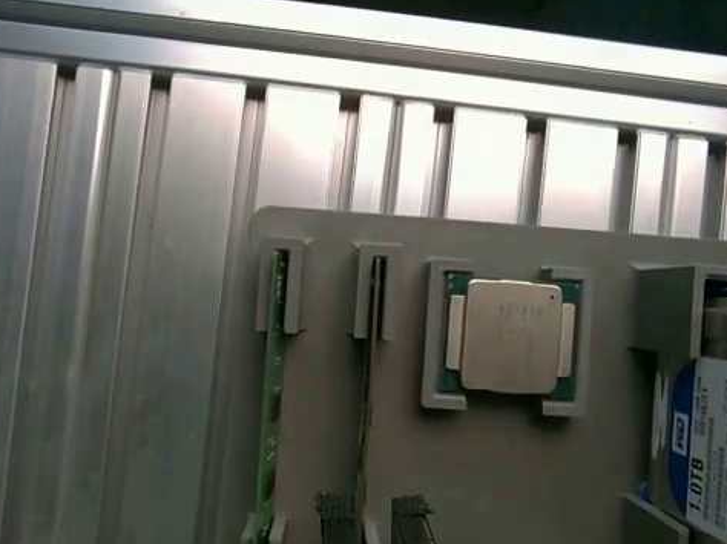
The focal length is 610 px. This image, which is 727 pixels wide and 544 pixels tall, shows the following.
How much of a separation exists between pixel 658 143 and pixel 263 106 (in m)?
0.17

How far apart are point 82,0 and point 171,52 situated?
0.142 feet

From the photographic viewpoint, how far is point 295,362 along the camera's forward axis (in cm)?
24.2

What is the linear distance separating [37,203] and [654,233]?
10.19 inches

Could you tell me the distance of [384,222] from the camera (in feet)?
0.81

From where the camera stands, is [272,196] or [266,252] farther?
[272,196]

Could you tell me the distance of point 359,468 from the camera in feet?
0.77

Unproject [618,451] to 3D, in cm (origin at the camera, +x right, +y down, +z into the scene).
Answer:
(10.5, 7.4, 24.8)

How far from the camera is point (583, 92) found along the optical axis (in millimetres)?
262

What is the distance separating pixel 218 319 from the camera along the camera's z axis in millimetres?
246

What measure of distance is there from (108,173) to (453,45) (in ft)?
0.51

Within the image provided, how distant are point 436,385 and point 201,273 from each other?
0.345 ft

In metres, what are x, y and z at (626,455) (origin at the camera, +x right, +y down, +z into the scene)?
(0.108, 0.076, 0.248)

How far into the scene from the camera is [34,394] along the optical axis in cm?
24.0

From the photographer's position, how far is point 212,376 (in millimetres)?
245

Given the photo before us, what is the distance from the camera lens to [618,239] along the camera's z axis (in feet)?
0.83

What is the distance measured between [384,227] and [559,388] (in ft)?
0.31

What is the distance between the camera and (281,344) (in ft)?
0.76

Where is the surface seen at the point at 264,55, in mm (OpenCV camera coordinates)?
(-42, -91, 254)

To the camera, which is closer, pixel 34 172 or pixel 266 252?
pixel 266 252
